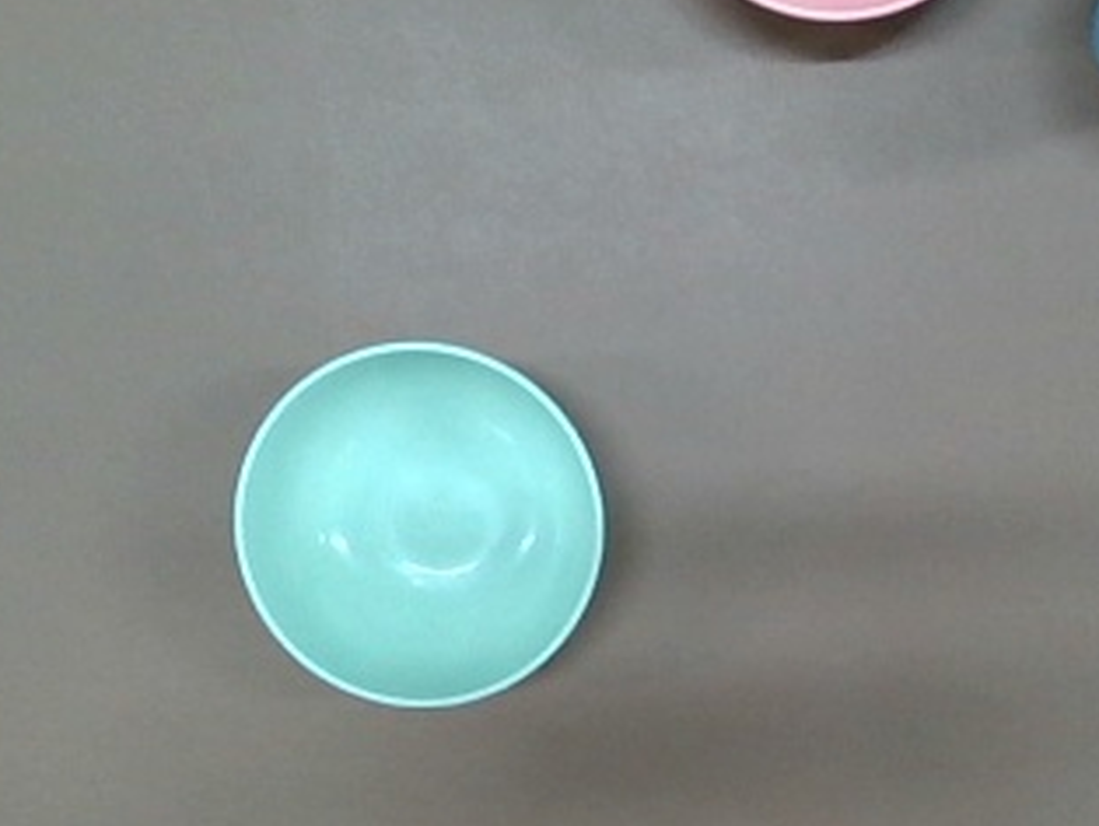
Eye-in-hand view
Depth to the green bowl, please.
(a) 1.080 m
(b) 2.158 m
(c) 0.540 m
(d) 0.270 m
Answer: c
Edge to edge, how wide is the green bowl?
(a) 0.402 m
(b) 0.138 m
(c) 0.281 m
(d) 0.197 m
Answer: b
